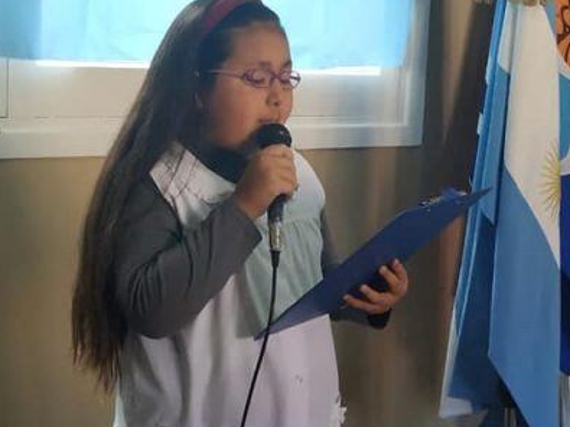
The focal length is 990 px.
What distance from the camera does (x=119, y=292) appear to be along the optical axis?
1.18 metres

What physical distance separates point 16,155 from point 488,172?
2.84ft

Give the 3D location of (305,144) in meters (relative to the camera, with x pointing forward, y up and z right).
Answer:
(2.09, 0.14, 0.04)

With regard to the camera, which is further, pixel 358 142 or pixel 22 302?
pixel 358 142

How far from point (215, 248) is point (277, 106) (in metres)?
0.22

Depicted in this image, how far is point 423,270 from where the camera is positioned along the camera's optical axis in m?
2.34

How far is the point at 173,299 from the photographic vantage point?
1.15m

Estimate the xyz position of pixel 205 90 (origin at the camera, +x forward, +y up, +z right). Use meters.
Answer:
(1.24, 0.15, -0.10)

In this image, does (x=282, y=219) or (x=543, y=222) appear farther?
(x=543, y=222)

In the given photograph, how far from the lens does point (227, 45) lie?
1.23 meters

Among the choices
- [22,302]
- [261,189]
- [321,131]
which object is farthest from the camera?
[321,131]

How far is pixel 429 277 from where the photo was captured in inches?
92.5

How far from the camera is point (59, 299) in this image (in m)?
1.82

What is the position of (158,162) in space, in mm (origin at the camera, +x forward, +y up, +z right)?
(1228, 63, -156)

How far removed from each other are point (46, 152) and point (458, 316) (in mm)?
854

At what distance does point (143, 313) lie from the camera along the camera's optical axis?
1.17 meters

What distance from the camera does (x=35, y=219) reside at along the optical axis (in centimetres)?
177

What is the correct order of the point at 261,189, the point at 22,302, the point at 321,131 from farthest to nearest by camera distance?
the point at 321,131 → the point at 22,302 → the point at 261,189

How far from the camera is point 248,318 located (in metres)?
1.26

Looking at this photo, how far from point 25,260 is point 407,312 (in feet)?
3.10

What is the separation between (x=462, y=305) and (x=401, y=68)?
1.92ft

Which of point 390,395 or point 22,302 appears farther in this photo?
point 390,395

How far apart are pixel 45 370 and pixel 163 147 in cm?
75
